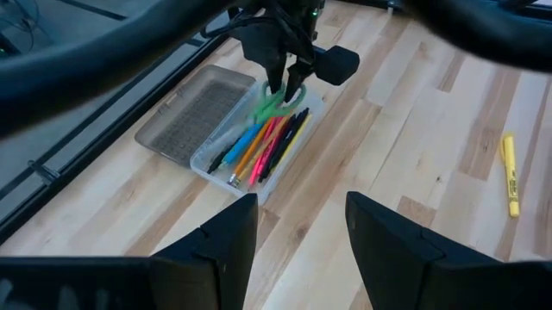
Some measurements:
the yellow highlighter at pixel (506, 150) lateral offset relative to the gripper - 32.0 centimetres to the right
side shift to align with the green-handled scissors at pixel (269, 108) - 2.4 centimetres to the left
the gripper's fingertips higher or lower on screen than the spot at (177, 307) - higher
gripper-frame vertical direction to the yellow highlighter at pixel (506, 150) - down
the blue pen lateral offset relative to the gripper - 6.4 centimetres to the left
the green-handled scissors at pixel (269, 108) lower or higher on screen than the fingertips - higher
